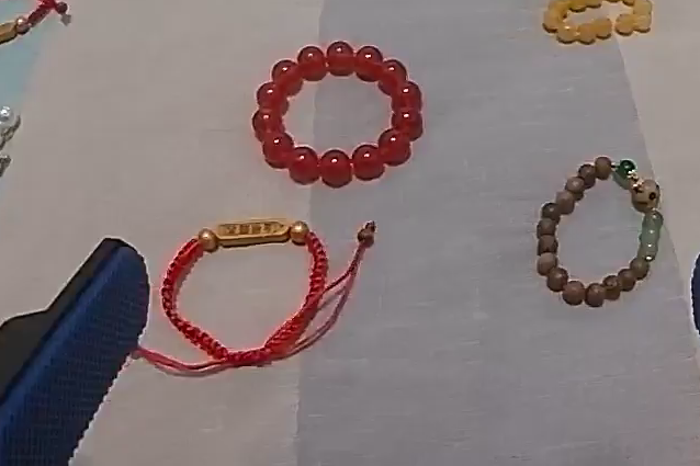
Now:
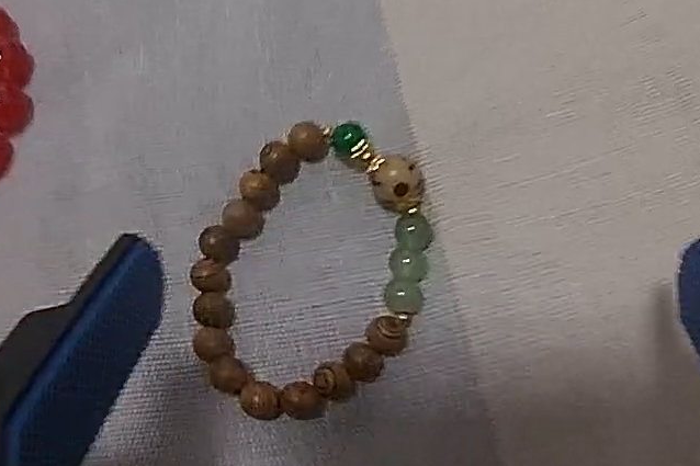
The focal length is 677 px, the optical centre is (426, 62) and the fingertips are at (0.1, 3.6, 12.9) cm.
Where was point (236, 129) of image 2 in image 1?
[557, 158]
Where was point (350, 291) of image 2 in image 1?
[618, 246]
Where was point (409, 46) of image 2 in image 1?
[649, 129]
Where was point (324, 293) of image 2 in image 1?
[604, 245]
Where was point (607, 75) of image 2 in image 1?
out of view
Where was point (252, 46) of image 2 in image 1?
[564, 116]
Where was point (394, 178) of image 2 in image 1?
[648, 190]
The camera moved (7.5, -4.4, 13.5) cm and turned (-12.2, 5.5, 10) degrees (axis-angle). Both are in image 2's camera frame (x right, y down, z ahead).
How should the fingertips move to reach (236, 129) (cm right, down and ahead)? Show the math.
Same point in image 1: (557, 158)
Lens distortion: small
Without the rotation = (557, 158) rotated by (12.2, -5.5, -10) degrees = (492, -5)
Shift in x = 492 - 236 = 256 px
Pixels from centre = 492 - 426 = 66 px
Depth = (focal length * move right - pixels from centre * move ahead) / shift = (677 * 7.5 - 66 * 13.5) / 256 = (5077.5 - 891) / 256 = 4186.5 / 256 = 16.4 cm
Right of the camera = (x - centre x) * depth / focal length = (236 - 426) * 16.4 / 677 = -4.6 cm
Down from the camera = (y - centre y) * depth / focal length = (129 - 62) * 16.4 / 677 = 1.6 cm
Offset = (right, down, depth) - fingertips = (-4.6, 1.6, 16.4) - (0.1, 3.6, 12.9) = (-4.7, -2.0, 3.5) cm
Between the fingers? no
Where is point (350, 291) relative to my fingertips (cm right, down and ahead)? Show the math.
Same point in image 1: (618, 246)
Lens distortion: significant, but it mostly cancels in the depth
Without the rotation = (618, 246) rotated by (12.2, -5.5, -10) degrees = (560, 67)
Shift in y = 67 - 291 = -224 px
Pixels from centre = 67 - 62 = 5 px
Depth = (focal length * move down - pixels from centre * move ahead) / shift = (677 * (-4.4) - 5 * 13.5) / (-224) = (-2978.8 - 67.5) / (-224) = -3046.3 / (-224) = 13.6 cm
Right of the camera: about -1.6 cm
Down from the camera: about 4.8 cm
Offset = (right, down, depth) - fingertips = (-1.6, 4.8, 13.6) - (0.1, 3.6, 12.9) = (-1.7, 1.2, 0.7) cm
Between the fingers? maybe
